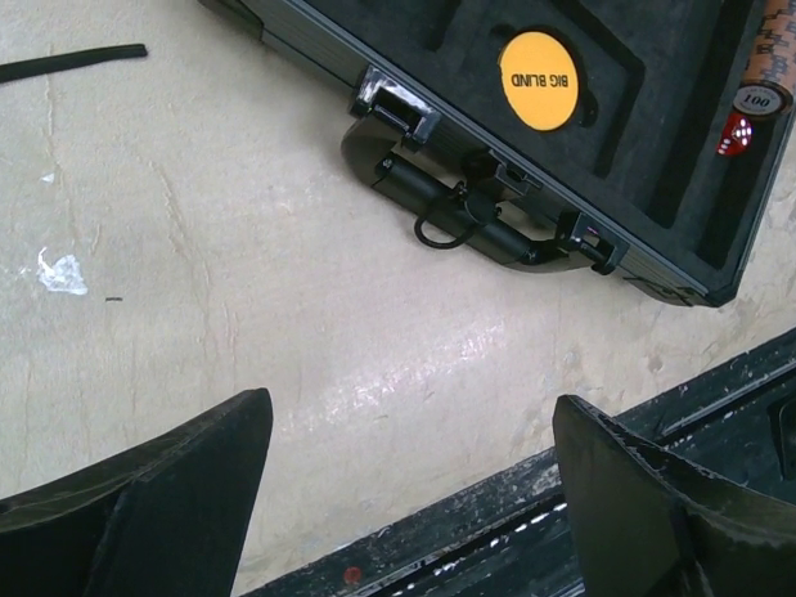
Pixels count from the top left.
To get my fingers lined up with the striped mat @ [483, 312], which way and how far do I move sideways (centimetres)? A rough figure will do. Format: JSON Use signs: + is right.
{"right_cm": null}
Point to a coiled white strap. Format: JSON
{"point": null}
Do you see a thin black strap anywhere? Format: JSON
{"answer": true}
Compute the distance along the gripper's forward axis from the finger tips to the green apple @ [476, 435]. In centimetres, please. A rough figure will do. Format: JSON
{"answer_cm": null}
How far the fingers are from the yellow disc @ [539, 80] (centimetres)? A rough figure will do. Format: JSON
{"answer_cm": 19}
